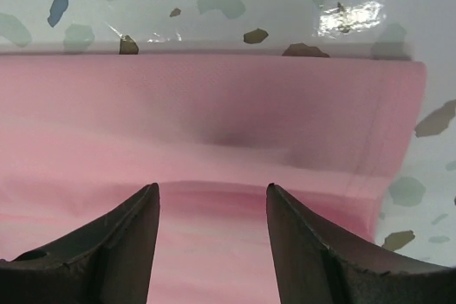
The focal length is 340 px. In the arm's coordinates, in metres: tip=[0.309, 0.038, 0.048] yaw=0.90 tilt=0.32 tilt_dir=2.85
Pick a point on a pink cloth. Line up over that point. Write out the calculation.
Pink cloth: pixel (43, 140)
Going straight down, the gripper lands at: (220, 148)
Offset right in the picture ≈ -0.101 m
Offset up in the picture ≈ -0.005 m, after correcting for the viewing angle (in raw pixels, the point is above the landing spot)
Picture right, in the arm's axes = (cos(yaw), sin(yaw)) = (cos(0.90), sin(0.90)) = (0.622, 0.783)
Picture up, in the arm's axes = (-sin(yaw), cos(yaw)) = (-0.783, 0.622)
Move = offset right * picture right + offset up * picture up = -0.101 * (0.622, 0.783) + (-0.005) * (-0.783, 0.622) = (-0.059, -0.082) m
New position = tip + move = (0.309, 0.038) + (-0.059, -0.082) = (0.250, -0.044) m
Length of the move = sqrt((-0.059)^2 + (-0.082)^2) = 0.101 m
Lined up before the move (within 0.02 m)? 0.101 >= 0.02, so no
